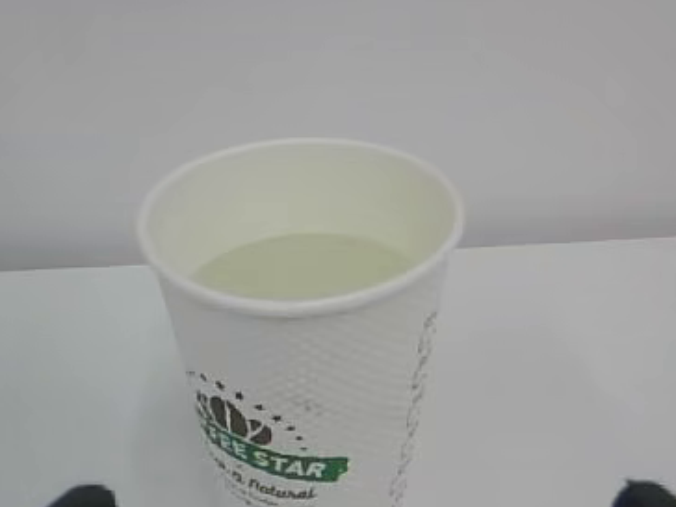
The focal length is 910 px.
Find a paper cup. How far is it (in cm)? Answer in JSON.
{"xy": [307, 387], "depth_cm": 21.8}
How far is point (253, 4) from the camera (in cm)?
36.3
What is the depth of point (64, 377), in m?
0.362
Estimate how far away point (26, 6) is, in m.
0.356
